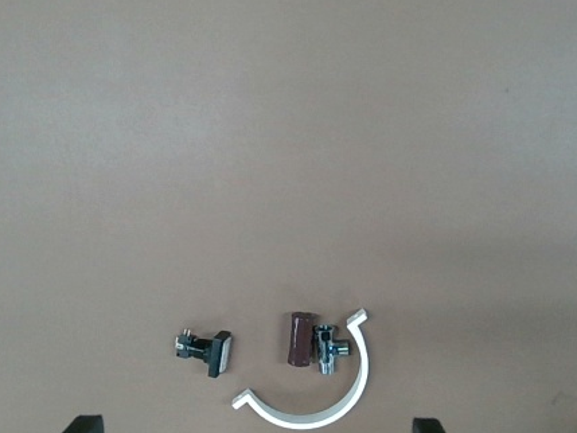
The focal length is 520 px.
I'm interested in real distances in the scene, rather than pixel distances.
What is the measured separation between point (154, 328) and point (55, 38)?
35.9cm

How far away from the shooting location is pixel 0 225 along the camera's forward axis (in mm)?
630

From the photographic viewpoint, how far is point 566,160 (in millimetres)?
609

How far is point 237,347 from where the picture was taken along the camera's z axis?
2.091 ft

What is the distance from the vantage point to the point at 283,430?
645mm

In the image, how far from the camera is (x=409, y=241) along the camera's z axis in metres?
0.621

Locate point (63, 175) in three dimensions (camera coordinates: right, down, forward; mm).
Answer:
(-267, -48, 624)

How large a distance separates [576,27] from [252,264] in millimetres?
458

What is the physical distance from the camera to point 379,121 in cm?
61.0

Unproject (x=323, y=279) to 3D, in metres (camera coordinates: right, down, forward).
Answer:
(0.042, 0.076, 0.627)

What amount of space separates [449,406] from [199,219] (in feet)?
1.273

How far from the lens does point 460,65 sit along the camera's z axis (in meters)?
0.602

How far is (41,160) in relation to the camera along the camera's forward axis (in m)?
0.623

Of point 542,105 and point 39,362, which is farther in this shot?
point 39,362

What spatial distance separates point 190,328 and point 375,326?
22.8 cm

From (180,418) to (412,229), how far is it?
0.374 meters

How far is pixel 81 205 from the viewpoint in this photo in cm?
62.6

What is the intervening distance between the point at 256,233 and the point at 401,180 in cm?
18.2

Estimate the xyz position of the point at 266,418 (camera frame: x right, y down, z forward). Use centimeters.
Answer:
(-2.6, 24.9, 62.5)
